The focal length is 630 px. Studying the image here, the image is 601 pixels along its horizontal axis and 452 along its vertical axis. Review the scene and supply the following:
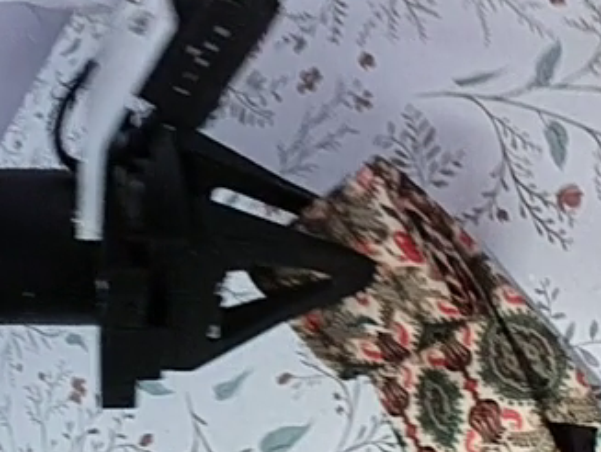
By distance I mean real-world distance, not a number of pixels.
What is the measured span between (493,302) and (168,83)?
15.1 centimetres

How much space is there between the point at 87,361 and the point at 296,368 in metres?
0.174

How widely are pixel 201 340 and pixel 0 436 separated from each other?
31.6cm

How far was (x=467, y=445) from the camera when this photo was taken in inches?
8.73

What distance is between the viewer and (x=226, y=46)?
0.540ft

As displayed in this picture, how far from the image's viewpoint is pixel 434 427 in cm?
23.2

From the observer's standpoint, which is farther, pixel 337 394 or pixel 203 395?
pixel 203 395

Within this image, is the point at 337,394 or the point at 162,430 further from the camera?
the point at 162,430

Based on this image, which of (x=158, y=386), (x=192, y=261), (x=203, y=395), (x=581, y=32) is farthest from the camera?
(x=158, y=386)

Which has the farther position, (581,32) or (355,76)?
(355,76)

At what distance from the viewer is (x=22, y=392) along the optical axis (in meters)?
0.431

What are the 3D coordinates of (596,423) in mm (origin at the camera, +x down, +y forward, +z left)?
(67, 199, -107)

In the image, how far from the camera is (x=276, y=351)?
0.307 meters

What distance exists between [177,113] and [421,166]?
0.152 meters

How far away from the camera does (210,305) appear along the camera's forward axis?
20.6 centimetres

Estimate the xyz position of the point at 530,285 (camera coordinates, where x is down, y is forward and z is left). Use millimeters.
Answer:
(23, 243, -93)

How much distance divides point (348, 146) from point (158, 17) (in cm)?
18.4

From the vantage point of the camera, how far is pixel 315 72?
36.2 centimetres

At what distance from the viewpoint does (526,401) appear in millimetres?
213

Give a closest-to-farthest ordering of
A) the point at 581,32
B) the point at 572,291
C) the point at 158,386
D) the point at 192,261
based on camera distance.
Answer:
the point at 192,261 → the point at 572,291 → the point at 581,32 → the point at 158,386

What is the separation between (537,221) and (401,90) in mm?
106

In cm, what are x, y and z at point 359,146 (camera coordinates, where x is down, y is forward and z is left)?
(-4.1, 32.2, -3.1)

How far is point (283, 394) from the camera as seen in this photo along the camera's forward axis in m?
0.294
